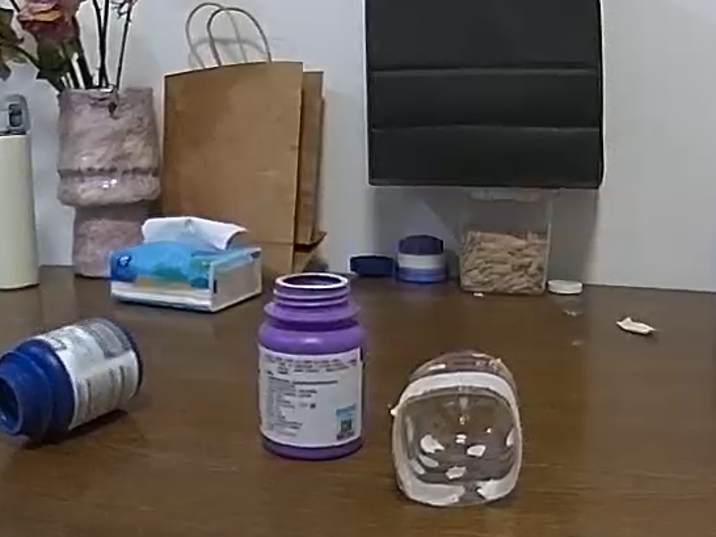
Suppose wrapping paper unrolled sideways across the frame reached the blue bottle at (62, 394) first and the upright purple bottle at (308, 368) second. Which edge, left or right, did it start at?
left
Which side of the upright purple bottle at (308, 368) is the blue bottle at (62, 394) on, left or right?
left
